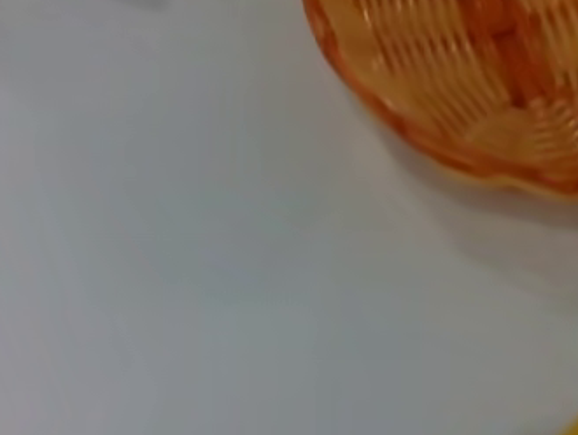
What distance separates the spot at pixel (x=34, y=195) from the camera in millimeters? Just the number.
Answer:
301
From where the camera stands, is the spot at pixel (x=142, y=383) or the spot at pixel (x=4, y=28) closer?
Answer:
spot at pixel (x=142, y=383)
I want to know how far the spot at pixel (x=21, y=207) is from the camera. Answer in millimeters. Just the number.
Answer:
299
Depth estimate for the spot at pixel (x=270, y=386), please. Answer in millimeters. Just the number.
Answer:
265
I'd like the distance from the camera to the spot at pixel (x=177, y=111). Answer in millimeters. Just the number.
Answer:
313
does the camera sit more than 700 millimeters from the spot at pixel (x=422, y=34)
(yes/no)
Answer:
No.
